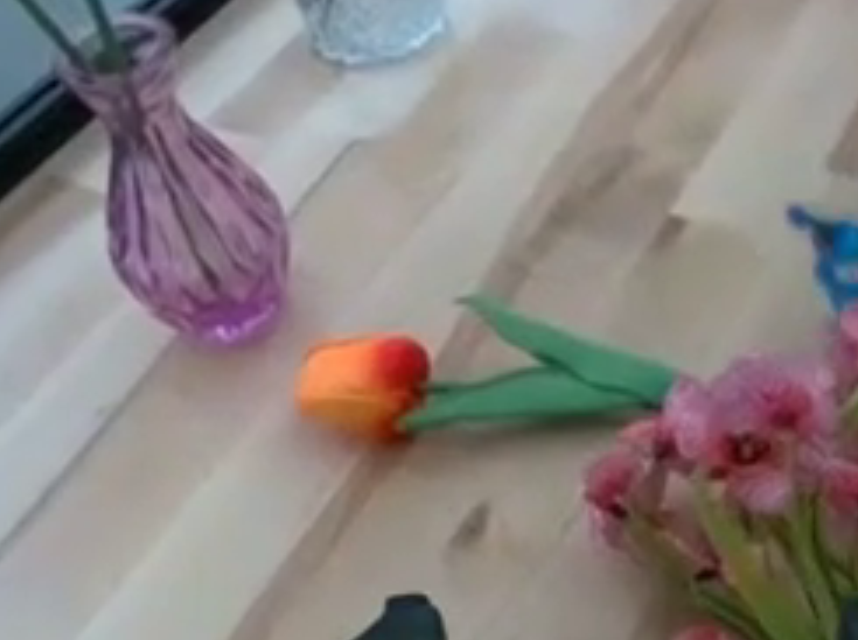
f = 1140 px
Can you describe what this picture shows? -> An orange and red tulip with green leaves lies on a light wooden surface, with a purple glass vase to its upper left and pink flowers at the lower right.
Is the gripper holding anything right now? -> No, nothing visible
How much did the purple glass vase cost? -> Can't tell from the photo
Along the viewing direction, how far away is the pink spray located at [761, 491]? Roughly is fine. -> about 28 cm
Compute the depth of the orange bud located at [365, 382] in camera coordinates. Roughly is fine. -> about 36 cm
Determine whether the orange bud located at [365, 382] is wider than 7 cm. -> no
